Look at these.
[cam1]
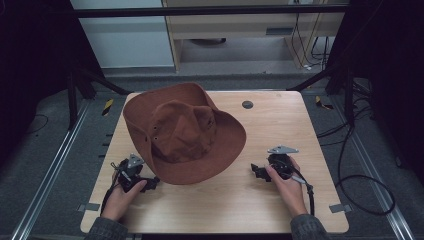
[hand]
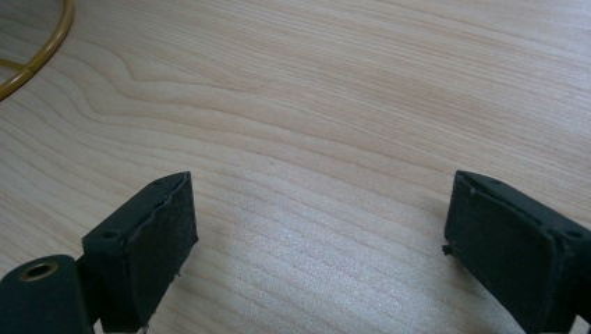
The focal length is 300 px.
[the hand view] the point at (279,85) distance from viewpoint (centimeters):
14.9
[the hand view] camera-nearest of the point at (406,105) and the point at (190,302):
point at (190,302)
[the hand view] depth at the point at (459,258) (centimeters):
9.5
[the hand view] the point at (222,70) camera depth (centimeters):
15.9
